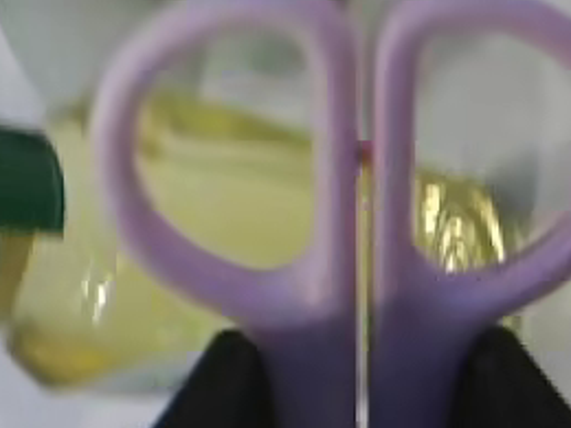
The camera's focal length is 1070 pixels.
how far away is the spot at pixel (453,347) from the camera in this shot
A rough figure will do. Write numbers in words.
eleven centimetres

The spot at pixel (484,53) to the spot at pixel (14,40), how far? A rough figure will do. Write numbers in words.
nineteen centimetres

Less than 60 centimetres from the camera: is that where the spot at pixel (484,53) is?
yes

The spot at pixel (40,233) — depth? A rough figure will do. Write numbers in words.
twenty-one centimetres

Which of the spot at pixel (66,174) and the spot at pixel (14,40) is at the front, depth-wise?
the spot at pixel (66,174)

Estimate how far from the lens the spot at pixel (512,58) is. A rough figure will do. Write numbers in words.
thirty-two centimetres

